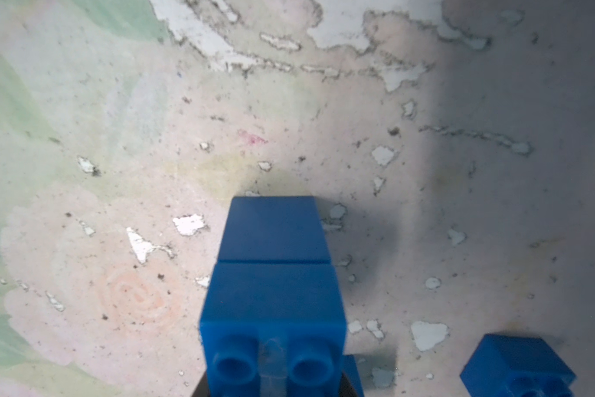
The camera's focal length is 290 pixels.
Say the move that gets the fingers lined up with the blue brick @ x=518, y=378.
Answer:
11.1 cm to the right, 3.3 cm down
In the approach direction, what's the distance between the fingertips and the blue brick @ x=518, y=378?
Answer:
2.3 cm
